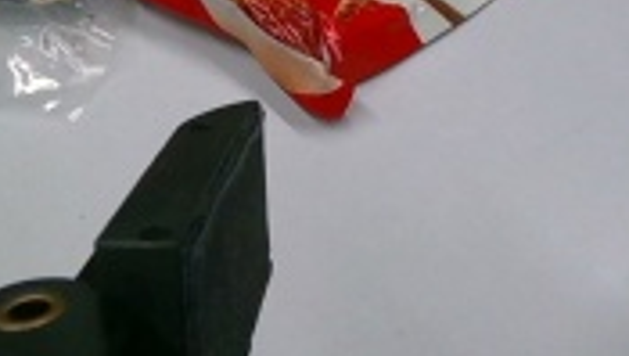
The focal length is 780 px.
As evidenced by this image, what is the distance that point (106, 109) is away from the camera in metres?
0.29

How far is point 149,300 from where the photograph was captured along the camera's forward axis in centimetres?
7.3

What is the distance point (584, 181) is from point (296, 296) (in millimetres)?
99

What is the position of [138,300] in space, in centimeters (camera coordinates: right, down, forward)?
(-1.5, 1.1, 7.3)

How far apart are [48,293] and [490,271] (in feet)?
0.58

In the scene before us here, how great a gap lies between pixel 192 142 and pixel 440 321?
14.7 centimetres

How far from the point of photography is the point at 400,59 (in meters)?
0.29

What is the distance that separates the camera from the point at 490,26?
0.980 feet

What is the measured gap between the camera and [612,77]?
0.28 m

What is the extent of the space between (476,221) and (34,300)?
7.38 inches

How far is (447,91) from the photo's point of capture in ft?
0.91

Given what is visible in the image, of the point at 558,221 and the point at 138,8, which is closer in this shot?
the point at 558,221

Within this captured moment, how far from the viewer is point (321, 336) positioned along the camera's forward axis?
224 millimetres

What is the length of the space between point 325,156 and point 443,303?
2.65 inches

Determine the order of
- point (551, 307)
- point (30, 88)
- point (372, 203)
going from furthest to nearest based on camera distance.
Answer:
point (30, 88) > point (372, 203) > point (551, 307)

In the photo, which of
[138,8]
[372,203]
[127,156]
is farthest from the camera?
[138,8]

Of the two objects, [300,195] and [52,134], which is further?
[52,134]

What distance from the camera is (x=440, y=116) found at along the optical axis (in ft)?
0.89

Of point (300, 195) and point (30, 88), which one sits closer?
point (300, 195)

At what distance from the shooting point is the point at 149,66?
29.9 centimetres

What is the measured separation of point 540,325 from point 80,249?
140 mm

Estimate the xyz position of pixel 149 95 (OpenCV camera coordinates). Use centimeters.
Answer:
(-6.0, -3.1, 29.0)

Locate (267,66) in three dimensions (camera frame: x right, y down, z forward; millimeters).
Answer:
(-16, -40, 279)
